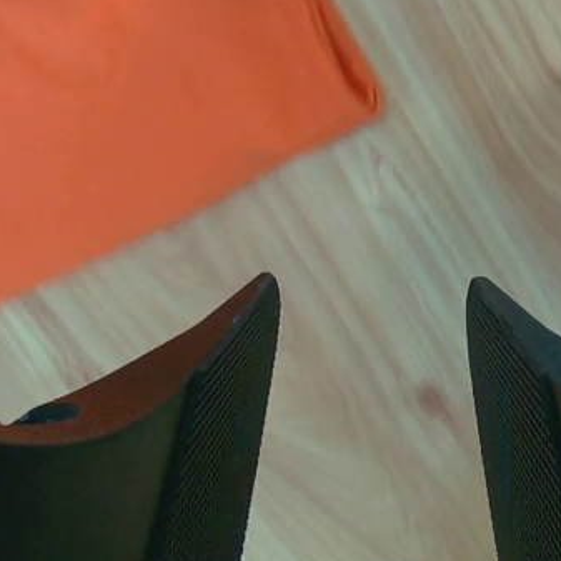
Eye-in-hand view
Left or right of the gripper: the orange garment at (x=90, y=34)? Left, judging by the image.
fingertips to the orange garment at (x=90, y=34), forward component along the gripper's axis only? 11.0 cm more.
